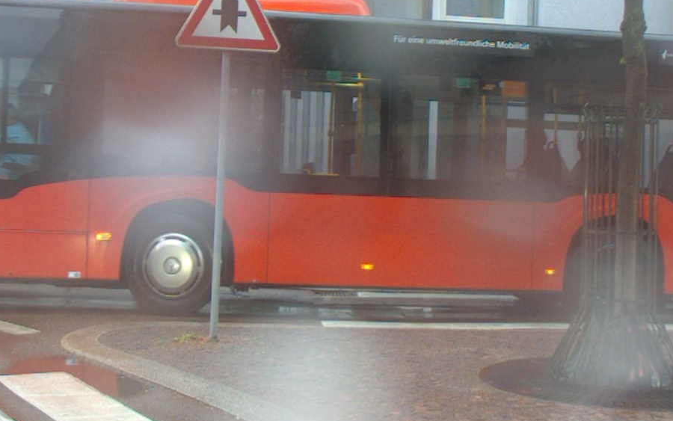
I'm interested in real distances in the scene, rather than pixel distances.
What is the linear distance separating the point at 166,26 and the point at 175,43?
146mm

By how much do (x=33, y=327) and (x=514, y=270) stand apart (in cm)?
470

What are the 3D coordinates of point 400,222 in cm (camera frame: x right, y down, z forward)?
(62, 11, 1184)

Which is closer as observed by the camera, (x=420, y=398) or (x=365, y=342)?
(x=420, y=398)

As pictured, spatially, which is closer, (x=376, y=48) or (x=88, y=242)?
(x=376, y=48)

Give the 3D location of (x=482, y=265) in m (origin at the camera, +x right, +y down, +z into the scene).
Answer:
(1.44, 0.52, 12.00)

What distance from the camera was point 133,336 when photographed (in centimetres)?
982

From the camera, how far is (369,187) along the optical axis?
11.8 m

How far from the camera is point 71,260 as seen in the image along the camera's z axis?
11213 mm

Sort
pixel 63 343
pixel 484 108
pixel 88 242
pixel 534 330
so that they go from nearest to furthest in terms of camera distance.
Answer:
pixel 63 343, pixel 534 330, pixel 88 242, pixel 484 108

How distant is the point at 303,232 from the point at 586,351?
4.09 metres

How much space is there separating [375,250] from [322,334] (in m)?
1.92

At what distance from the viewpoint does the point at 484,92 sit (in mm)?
14472

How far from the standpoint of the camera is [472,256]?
472 inches

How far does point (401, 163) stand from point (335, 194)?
2.37 ft

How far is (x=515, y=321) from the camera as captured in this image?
464 inches

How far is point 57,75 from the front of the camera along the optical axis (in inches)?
441

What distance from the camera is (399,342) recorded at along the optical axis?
981 centimetres

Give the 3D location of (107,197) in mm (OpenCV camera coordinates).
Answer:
(-2148, -121, 11282)

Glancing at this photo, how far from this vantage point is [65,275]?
11.2 m

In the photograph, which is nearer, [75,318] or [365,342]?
[365,342]

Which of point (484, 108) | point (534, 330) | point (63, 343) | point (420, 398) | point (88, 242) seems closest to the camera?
point (420, 398)

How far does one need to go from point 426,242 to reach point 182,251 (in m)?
2.38
